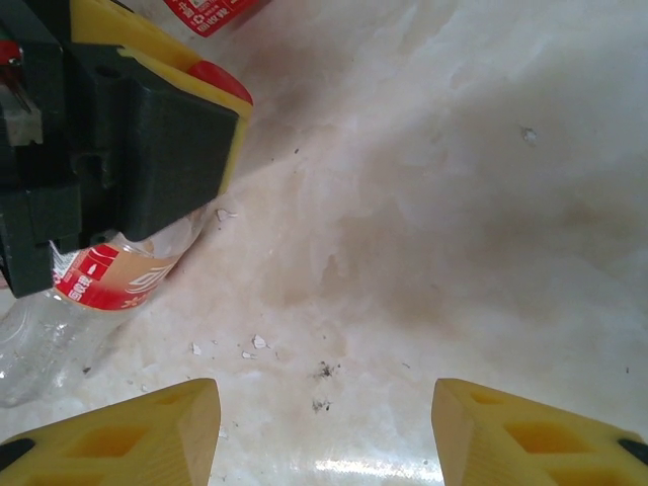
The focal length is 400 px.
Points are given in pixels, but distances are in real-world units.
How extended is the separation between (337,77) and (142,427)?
165mm

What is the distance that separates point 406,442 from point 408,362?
0.104 feet

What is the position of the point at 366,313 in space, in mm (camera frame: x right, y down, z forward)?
(18, 28, 171)

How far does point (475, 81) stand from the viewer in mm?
152

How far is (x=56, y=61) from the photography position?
0.315 ft

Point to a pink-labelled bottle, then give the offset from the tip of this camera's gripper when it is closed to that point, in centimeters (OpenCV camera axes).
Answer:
[106, 284], offset (-10.7, -1.7, 10.1)

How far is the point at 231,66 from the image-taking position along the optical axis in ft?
0.732

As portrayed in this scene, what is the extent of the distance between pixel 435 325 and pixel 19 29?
0.154m

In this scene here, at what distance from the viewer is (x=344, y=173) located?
18.0 centimetres

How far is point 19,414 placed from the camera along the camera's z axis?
336 mm

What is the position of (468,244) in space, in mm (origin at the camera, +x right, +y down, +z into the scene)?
(54, -1, 150)

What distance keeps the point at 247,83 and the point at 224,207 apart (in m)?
0.068

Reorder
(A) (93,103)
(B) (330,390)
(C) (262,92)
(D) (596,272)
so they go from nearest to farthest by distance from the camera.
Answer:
(A) (93,103), (D) (596,272), (B) (330,390), (C) (262,92)

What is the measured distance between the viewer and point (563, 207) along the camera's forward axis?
0.440 feet

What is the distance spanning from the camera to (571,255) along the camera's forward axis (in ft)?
0.434

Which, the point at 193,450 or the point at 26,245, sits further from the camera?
the point at 26,245

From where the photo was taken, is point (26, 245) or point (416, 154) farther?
point (416, 154)

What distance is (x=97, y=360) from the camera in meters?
0.278
